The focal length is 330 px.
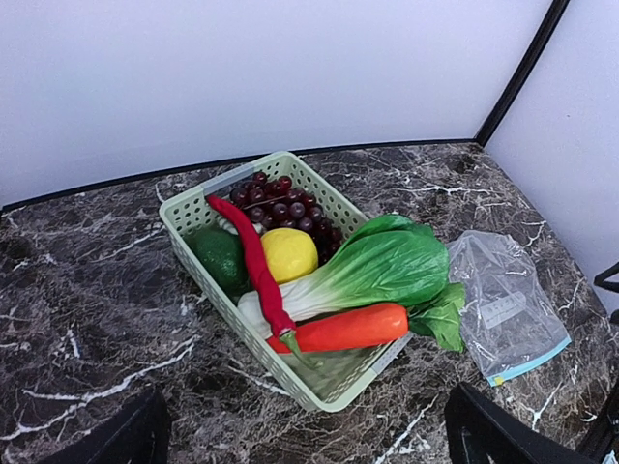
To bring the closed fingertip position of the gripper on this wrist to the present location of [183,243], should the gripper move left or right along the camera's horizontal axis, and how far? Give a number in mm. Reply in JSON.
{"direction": "left", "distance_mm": 128}

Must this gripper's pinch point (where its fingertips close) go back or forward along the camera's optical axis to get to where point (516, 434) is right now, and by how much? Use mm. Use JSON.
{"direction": "back", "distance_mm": 36}

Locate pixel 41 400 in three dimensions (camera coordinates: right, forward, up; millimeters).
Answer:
(-295, 261, -189)

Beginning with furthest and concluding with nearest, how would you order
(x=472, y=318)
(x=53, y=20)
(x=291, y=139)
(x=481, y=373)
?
1. (x=291, y=139)
2. (x=472, y=318)
3. (x=481, y=373)
4. (x=53, y=20)

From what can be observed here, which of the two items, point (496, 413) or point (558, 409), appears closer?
point (496, 413)

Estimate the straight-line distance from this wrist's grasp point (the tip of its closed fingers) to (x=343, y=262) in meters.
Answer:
0.253

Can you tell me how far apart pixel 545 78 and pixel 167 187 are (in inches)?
36.38

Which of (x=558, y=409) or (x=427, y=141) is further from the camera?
(x=427, y=141)

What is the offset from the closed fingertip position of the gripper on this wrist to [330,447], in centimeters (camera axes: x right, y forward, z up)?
(2.9, 22.0, -18.1)

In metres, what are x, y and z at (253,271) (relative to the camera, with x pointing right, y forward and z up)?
(-0.050, 0.347, -0.040)

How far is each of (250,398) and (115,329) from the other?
7.00 inches

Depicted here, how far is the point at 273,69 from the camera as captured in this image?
476mm

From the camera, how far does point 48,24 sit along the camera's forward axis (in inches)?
10.55

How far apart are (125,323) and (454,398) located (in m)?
0.371

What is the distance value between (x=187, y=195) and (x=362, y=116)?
1.339 feet

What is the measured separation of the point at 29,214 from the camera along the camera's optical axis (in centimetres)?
39.8

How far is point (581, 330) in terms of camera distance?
487 millimetres

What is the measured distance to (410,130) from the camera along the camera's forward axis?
2.391ft

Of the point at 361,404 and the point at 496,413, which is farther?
the point at 361,404

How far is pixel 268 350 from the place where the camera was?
28.9 cm

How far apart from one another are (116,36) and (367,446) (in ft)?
1.922

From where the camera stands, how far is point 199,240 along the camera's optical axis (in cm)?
37.7

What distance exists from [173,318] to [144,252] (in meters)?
0.105

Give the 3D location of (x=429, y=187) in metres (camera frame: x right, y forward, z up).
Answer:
(0.259, 0.632, 0.093)

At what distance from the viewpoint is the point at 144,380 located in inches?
12.39

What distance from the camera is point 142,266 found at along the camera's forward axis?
400 mm

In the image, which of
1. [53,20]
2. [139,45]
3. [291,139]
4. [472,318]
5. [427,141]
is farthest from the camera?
[427,141]
